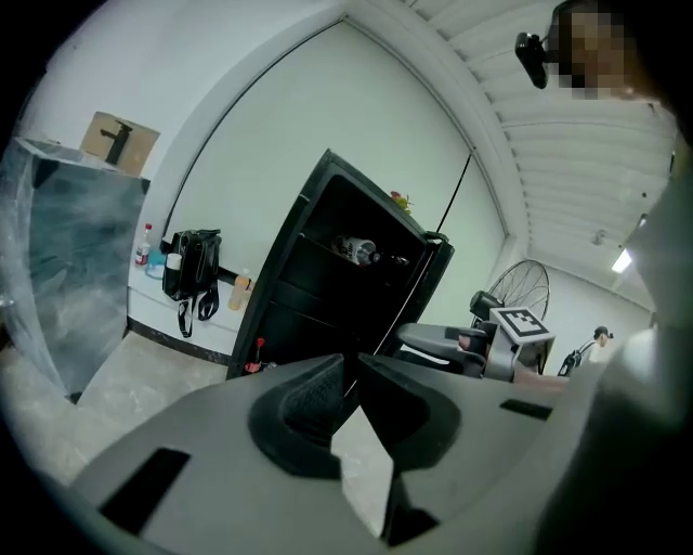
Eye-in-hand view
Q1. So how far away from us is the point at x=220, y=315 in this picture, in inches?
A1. 26.7 inches

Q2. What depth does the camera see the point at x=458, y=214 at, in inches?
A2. 56.2 inches

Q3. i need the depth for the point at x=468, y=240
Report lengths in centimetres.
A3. 161.8 centimetres

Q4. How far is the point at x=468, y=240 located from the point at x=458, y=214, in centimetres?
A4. 38.7 centimetres

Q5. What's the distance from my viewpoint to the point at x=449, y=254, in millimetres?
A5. 407 millimetres

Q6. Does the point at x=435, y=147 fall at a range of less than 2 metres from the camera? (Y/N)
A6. Y

